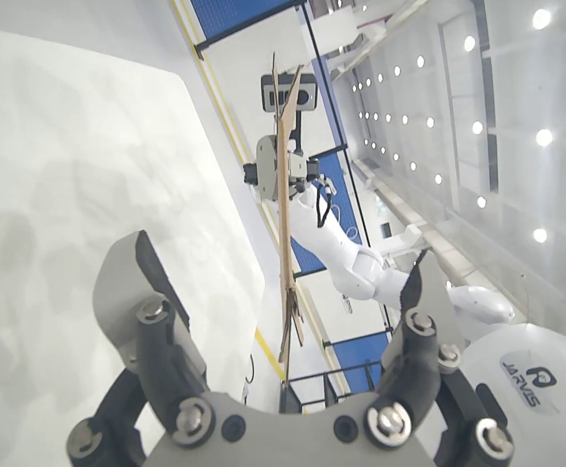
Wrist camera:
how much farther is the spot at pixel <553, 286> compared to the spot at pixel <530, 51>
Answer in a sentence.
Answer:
In this image, the spot at pixel <553, 286> is behind the spot at pixel <530, 51> by roughly 0.74 meters.
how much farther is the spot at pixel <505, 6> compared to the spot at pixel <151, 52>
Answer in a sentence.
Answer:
In this image, the spot at pixel <505, 6> is behind the spot at pixel <151, 52> by roughly 1.00 meters.
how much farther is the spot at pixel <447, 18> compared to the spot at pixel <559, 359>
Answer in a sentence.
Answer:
In this image, the spot at pixel <447, 18> is behind the spot at pixel <559, 359> by roughly 3.42 meters.
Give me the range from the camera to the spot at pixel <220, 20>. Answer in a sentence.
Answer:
The spot at pixel <220, 20> appears at a camera distance of 2.57 meters.
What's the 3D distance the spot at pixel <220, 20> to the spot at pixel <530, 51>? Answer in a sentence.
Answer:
From the spot at pixel <220, 20> to the spot at pixel <530, 51> it is 3.47 meters.
